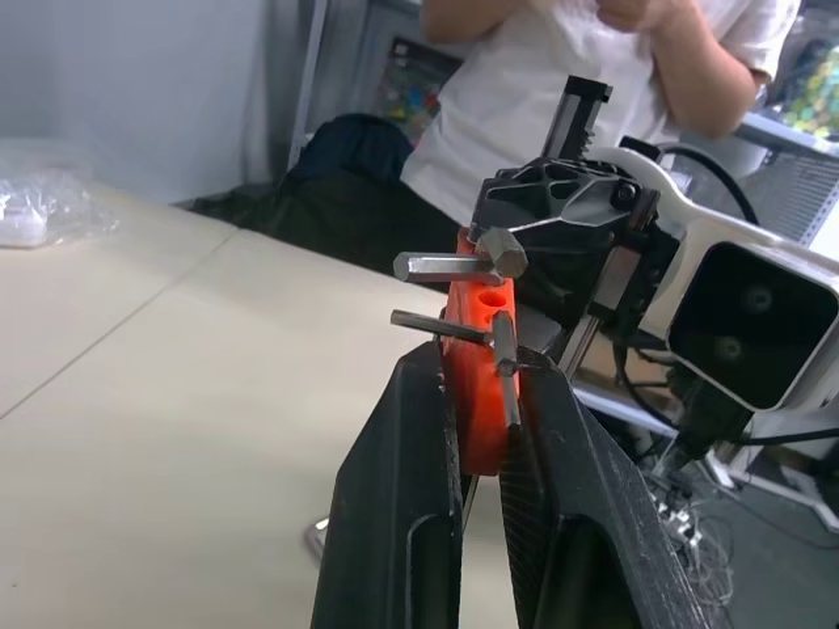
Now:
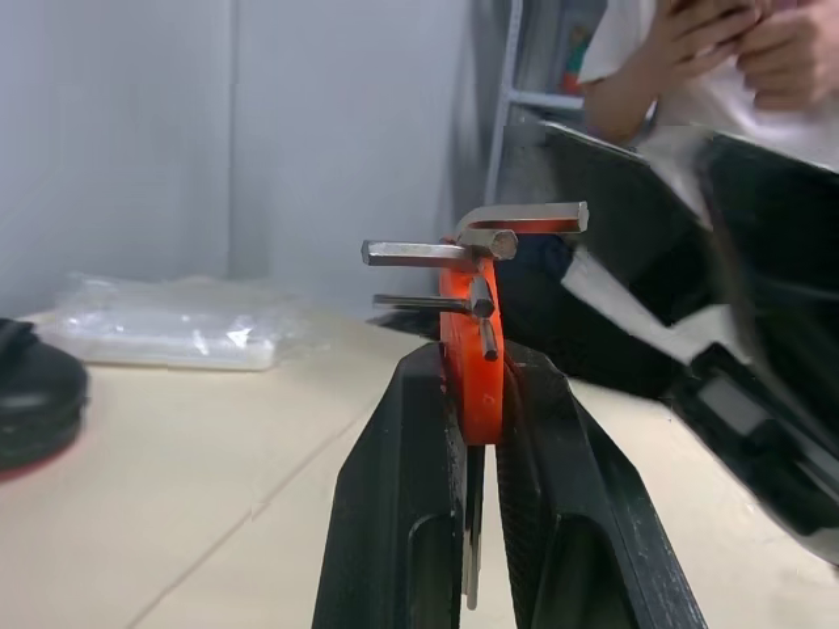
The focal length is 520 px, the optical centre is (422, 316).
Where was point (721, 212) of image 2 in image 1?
moved
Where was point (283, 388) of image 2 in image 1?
[61, 269]
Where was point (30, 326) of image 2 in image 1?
out of view
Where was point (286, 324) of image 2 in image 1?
[60, 195]
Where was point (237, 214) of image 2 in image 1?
out of view
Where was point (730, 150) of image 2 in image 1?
moved
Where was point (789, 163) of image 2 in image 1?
moved
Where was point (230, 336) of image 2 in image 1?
out of view
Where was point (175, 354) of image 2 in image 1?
out of view
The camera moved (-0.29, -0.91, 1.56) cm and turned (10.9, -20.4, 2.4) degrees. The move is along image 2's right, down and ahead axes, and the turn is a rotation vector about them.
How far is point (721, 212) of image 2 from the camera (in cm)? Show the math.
Match in image 1: it moved, so can't triangulate
Estimated depth ≈ 9.4 cm
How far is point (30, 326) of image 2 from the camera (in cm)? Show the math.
Match in image 1: out of view, so can't triangulate
Estimated depth ≈ 35.8 cm
